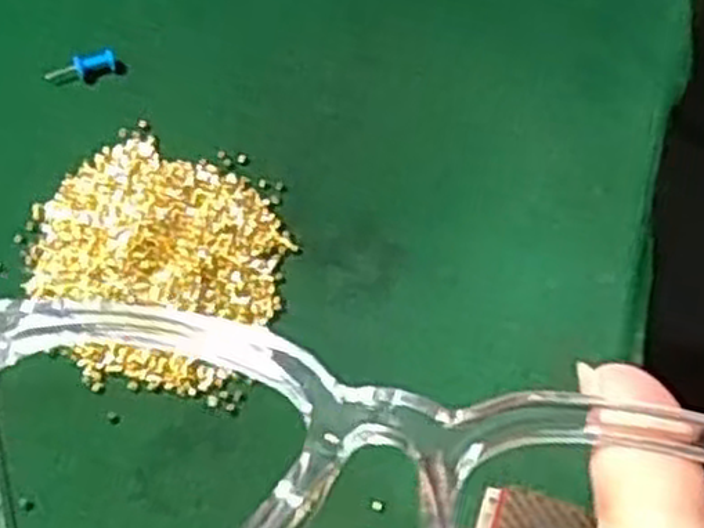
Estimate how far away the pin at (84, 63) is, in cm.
33.1
